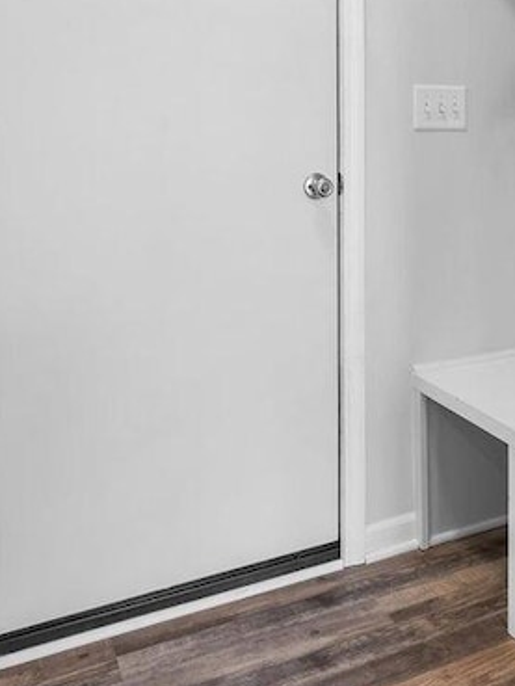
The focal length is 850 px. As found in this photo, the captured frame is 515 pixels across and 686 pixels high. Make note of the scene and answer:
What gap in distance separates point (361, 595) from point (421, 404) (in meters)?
0.50

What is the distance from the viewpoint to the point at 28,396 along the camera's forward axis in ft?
6.43

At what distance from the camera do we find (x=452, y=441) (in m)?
2.37

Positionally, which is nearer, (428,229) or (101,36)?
(101,36)

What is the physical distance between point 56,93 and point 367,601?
1.38 metres

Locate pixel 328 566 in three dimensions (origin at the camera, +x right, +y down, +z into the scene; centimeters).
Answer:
(19, 56, 230)

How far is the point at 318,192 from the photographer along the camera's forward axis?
2.10m

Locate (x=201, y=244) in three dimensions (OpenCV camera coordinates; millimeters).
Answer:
(-128, -240, 2036)

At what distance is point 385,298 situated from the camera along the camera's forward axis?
7.36 ft

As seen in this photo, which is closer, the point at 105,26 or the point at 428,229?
the point at 105,26

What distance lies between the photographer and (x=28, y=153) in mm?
1861

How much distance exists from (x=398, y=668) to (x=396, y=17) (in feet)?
5.07

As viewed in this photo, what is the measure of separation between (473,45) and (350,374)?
38.0 inches

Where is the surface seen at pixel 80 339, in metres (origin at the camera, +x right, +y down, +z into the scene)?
(-0.38, -0.02, 1.97)

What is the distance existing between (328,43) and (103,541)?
1294mm

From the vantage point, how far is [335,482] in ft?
7.50

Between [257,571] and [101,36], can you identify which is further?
[257,571]

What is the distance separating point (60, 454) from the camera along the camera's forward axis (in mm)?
2005

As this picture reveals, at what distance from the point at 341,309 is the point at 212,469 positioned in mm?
500

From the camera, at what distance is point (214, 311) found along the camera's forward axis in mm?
2080

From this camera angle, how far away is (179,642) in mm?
2057
